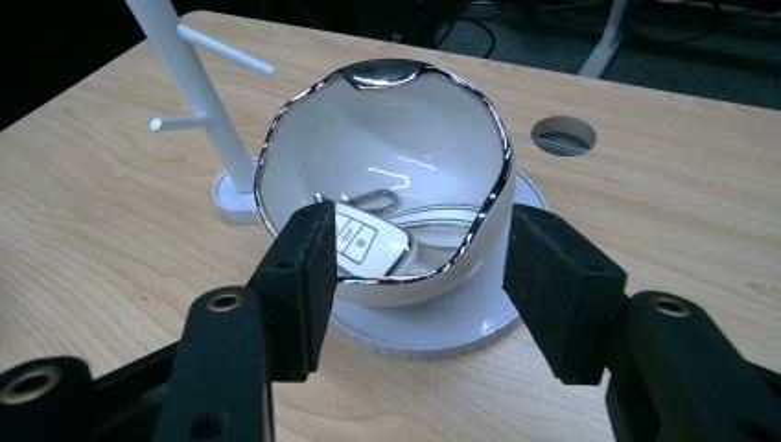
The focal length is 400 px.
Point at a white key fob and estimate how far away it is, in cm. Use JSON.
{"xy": [374, 245], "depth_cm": 21.6}
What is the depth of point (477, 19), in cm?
173.0
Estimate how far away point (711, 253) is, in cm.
24.6
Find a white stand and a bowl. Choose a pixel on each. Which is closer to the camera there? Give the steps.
White stand: pixel (172, 37), depth ≈ 21.9 cm
Bowl: pixel (385, 142), depth ≈ 25.9 cm
Comparison: 21.9 < 25.9
Closer to the camera: white stand
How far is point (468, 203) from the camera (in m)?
0.23
